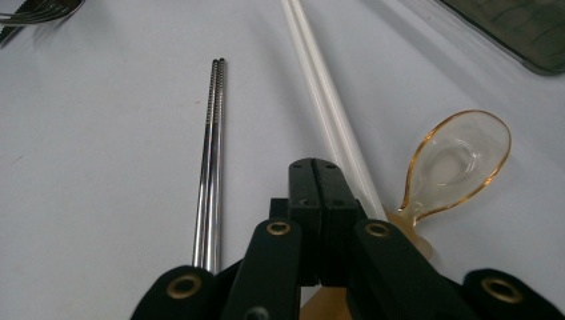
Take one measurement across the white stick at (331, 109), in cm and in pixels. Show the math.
Real span ≈ 1.1 cm
Endpoints: (319, 115), (341, 106)
Apparent span = √((341 - 319)² + (115 - 106)²) = 24 px
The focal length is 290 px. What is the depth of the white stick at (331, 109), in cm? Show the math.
Depth = focal length · real span / apparent span = 290 · 1.1 / 24 = 13.3 cm
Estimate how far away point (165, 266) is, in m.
0.116
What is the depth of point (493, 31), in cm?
13.4
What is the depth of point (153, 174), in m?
0.134
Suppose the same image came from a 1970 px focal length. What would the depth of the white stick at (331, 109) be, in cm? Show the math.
Depth = focal length · real span / apparent span = 1970 · 1.1 / 24 = 90.3 cm
